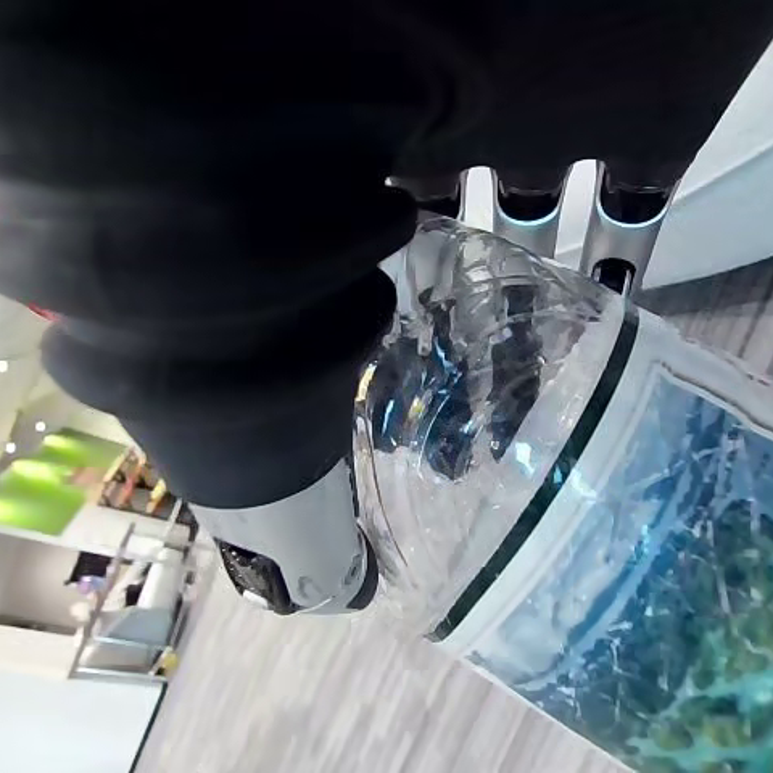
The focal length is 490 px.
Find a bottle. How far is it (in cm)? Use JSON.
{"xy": [620, 522], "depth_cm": 7.8}
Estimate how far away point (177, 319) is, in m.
0.046
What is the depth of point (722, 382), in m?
0.085
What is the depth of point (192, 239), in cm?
4.3
